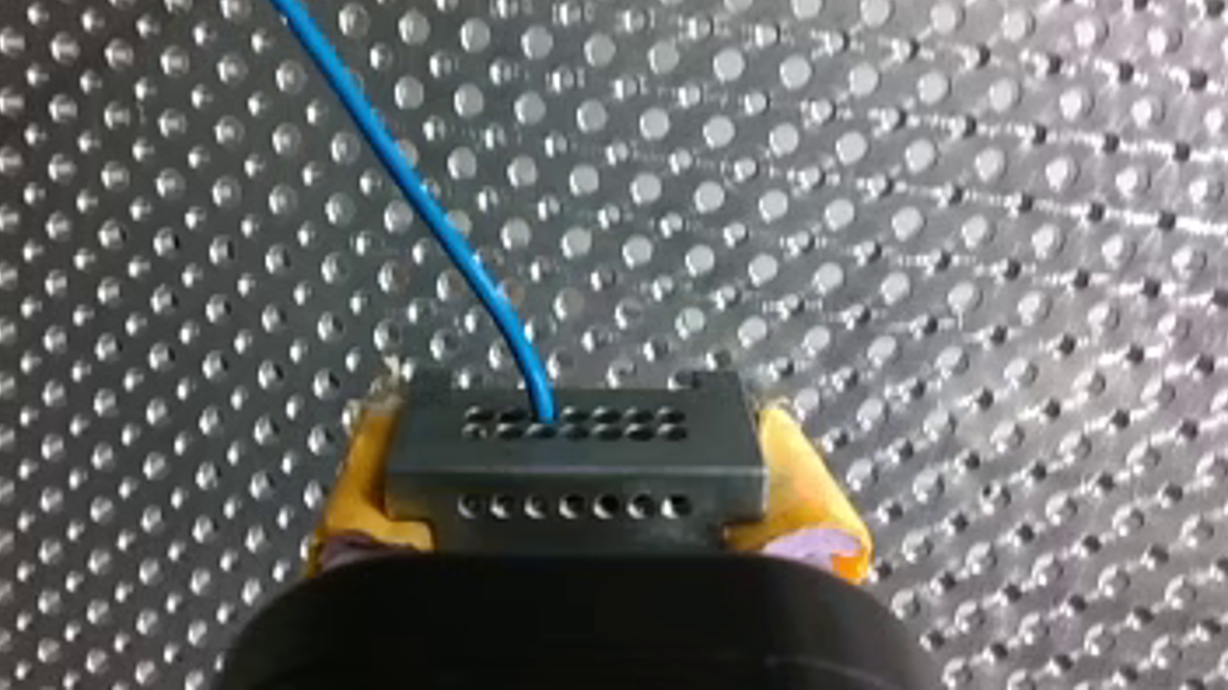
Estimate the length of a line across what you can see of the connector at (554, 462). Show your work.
Actual span ~ 4.3 cm
Edge pixels: (386, 462), (760, 462)
Apparent span = 760 - 386 = 374 px
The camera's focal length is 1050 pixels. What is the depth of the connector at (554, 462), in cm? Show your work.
Depth = focal length * actual span / apparent span = 1050 * 4.3 / 374 = 12.1 cm
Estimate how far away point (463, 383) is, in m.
0.354
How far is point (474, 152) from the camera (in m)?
0.340
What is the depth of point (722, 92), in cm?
32.3
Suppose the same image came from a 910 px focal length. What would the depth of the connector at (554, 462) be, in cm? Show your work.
Depth = focal length * actual span / apparent span = 910 * 4.3 / 374 = 10.5 cm
